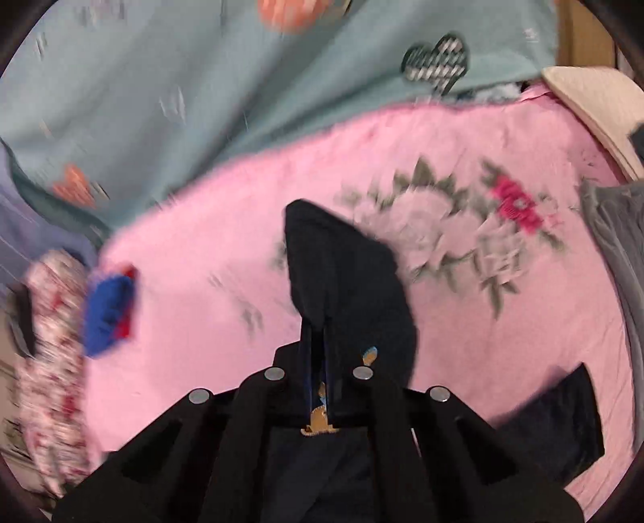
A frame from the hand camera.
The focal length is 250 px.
the point at (199, 213) range from camera:
14 in
range the point at (131, 204) to the point at (209, 212):
10 in
the point at (211, 239) z distance from camera:
13 in
